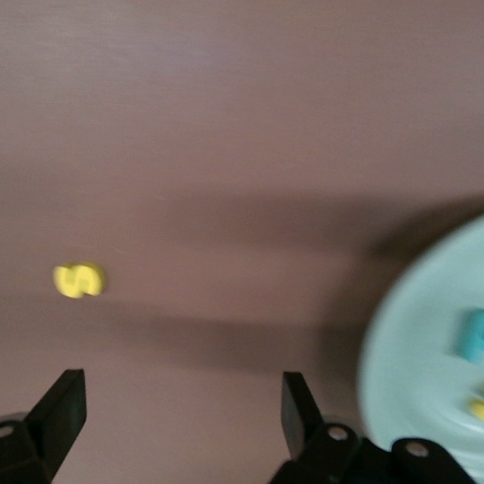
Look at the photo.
Q: How far forward until the jaws are level with the green plate at pixel 421,334?
A: 6.1 centimetres
Q: Checking alignment with the green plate at pixel 421,334: does the arm go left or right?
A: right
